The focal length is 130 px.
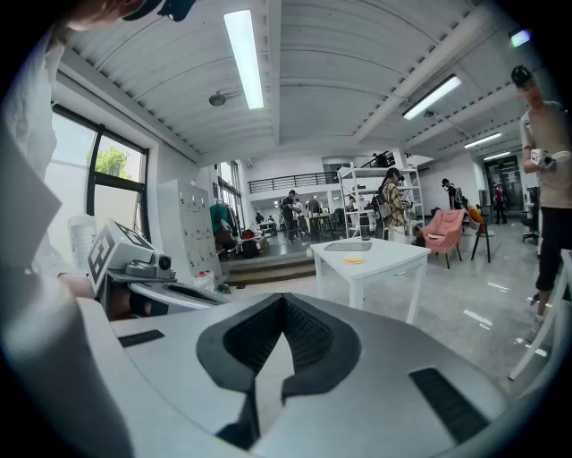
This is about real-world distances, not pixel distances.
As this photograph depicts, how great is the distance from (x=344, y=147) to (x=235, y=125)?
8.087ft

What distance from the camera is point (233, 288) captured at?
2.143 metres

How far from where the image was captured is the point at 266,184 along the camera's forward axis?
500.5cm

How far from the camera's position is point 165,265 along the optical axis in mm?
145

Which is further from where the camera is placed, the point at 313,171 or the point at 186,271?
the point at 313,171

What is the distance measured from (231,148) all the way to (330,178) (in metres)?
3.788

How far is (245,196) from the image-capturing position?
16.195ft

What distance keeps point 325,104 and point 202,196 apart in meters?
2.700

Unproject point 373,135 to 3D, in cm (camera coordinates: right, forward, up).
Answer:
(223.8, 270.1, 233.8)

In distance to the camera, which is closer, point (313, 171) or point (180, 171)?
point (180, 171)

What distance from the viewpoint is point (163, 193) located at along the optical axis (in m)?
1.532

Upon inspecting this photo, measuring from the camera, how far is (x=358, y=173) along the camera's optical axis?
2.642 metres

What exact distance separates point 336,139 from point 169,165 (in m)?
3.559

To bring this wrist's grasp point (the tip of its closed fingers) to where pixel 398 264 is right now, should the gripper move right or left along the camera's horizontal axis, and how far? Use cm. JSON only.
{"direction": "right", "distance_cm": 58.6}

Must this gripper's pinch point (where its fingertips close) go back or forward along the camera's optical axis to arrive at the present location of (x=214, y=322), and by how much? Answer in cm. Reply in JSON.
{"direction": "back", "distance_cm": 4.8}

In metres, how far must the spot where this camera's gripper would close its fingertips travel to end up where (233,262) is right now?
3.064

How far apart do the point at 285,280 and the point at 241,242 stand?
1449 millimetres

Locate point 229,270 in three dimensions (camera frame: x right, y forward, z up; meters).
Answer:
(-1.217, 2.725, -0.944)

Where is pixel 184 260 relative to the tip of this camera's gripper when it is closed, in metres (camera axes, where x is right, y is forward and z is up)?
(-1.387, 1.478, -0.413)

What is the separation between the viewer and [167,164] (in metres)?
1.767

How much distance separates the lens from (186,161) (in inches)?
91.37

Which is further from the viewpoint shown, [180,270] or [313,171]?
[313,171]

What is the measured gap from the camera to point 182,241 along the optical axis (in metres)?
1.576

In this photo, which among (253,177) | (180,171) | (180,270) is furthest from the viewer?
(253,177)

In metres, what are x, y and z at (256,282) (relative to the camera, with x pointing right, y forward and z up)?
(-0.521, 2.263, -0.978)

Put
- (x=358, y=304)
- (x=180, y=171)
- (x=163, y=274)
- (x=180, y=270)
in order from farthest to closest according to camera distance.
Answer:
1. (x=180, y=171)
2. (x=180, y=270)
3. (x=358, y=304)
4. (x=163, y=274)

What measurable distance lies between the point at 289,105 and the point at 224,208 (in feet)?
8.891
